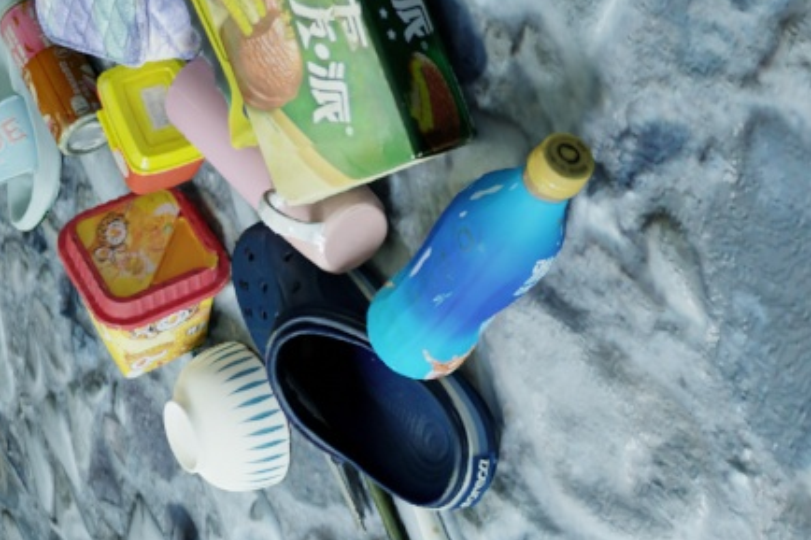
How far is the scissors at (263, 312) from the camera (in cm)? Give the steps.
Edge pixels: (250, 226), (362, 527)
Physical size parallel to the image plane: about 23.4 cm
Size in the image = sqrt((362 - 250)^2 + (527 - 226)^2) = 321 px
Focal length: about 1710 px
Depth = focal length * physical size / size in the image = 1710 * 23.4 / 321 = 124.7 cm
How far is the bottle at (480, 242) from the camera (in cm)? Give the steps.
Edge pixels: (583, 141), (383, 363)
Physical size parallel to the image plane: about 16.6 cm
Size in the image = sqrt((583 - 383)^2 + (363 - 141)^2) = 299 px
Depth = focal length * physical size / size in the image = 1710 * 16.6 / 299 = 94.9 cm
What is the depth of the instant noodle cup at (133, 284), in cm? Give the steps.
Edge pixels: (115, 199), (191, 351)
Physical size parallel to the image plane: about 13.6 cm
Size in the image = sqrt((191 - 115)^2 + (351 - 199)^2) = 170 px
Depth = focal length * physical size / size in the image = 1710 * 13.6 / 170 = 136.8 cm
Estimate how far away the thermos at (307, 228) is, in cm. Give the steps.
Edge pixels: (167, 88), (375, 253)
Physical size parallel to the image plane: about 17.8 cm
Size in the image = sqrt((375 - 167)^2 + (253 - 88)^2) = 265 px
Depth = focal length * physical size / size in the image = 1710 * 17.8 / 265 = 114.9 cm
